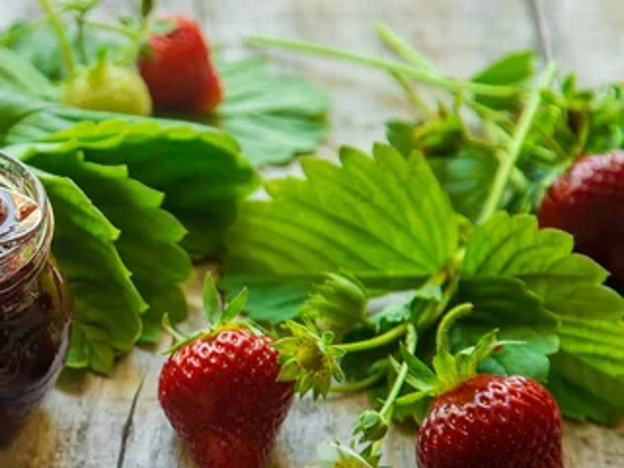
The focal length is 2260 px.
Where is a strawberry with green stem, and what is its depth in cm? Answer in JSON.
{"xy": [490, 433], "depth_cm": 55.7}
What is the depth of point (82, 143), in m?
0.629
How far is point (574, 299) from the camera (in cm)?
61.0
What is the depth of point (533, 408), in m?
0.559
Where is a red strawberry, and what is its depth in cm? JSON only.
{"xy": [227, 396], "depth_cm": 57.4}
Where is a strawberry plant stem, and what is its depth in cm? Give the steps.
Pixel: (387, 67)
Endpoints: (248, 38), (517, 94)
Size in the image = sqrt((517 - 248)^2 + (94 - 38)^2) = 275 px
Real size: about 8.5 cm
Distance = focal length * real size / size in the image = 2260 * 8.5 / 275 = 69.9 cm
